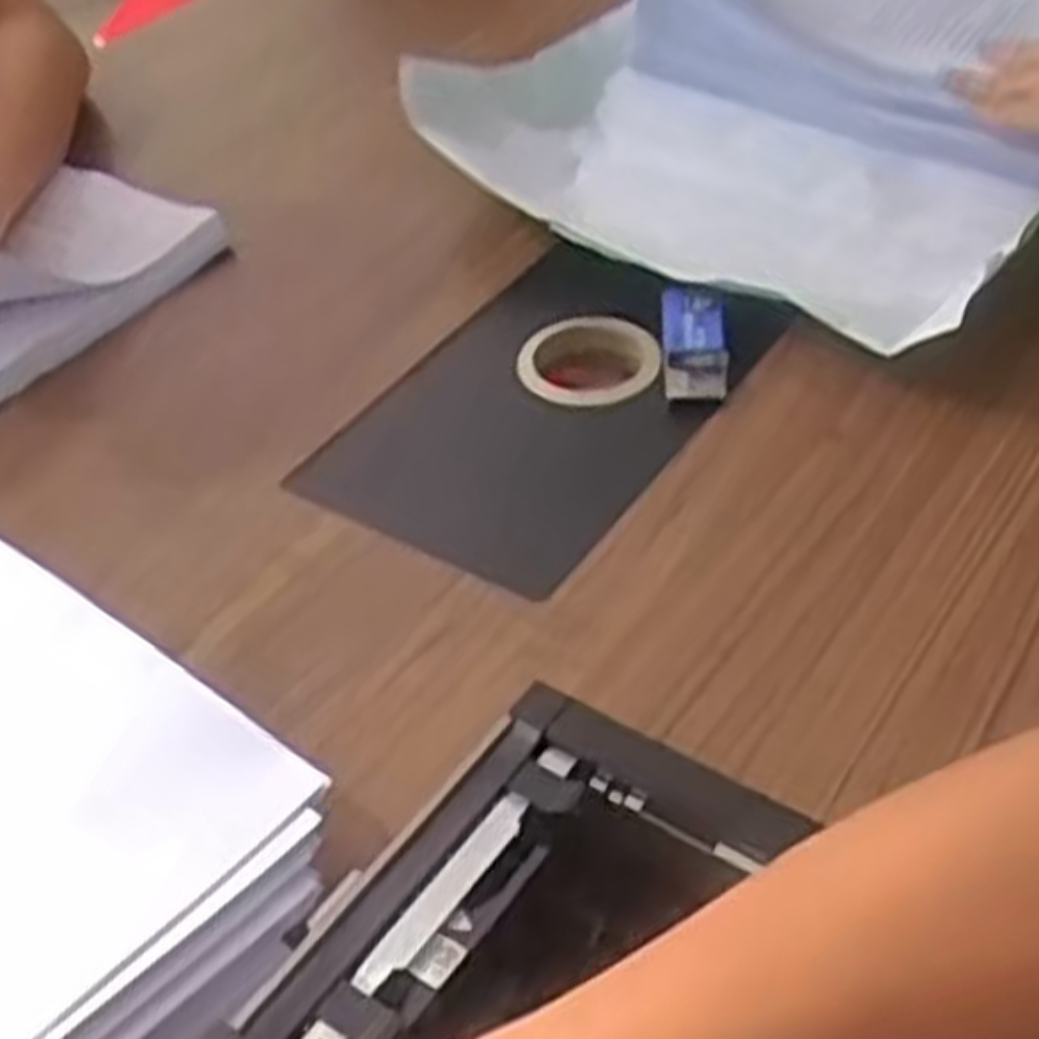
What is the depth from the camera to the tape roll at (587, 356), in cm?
70.6
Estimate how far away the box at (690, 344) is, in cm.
68.7
